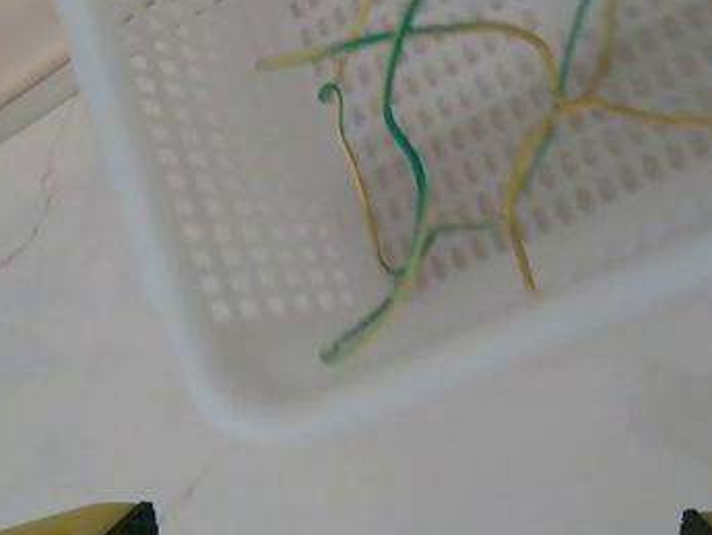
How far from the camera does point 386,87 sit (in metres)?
0.361

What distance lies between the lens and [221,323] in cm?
28.7

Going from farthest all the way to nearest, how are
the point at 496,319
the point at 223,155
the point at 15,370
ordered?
1. the point at 15,370
2. the point at 223,155
3. the point at 496,319

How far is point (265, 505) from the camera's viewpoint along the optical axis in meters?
0.380

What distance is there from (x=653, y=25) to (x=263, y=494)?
26.6cm

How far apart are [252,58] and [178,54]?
0.044 metres

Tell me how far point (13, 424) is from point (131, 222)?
218 millimetres

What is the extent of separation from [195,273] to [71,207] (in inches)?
7.35

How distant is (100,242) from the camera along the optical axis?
1.428 feet

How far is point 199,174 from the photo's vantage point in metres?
0.315

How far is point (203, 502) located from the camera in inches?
15.56

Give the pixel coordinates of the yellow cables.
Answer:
[659, 116]

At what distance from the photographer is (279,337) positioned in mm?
303

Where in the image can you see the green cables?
(397,69)

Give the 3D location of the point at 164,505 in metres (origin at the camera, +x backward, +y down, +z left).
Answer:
(-0.405, 0.116, 0.094)

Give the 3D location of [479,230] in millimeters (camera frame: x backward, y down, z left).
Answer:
(-340, -16, -52)

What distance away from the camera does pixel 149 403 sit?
1.356 feet

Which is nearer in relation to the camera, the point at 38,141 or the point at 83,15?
the point at 83,15

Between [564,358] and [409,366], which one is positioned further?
[564,358]
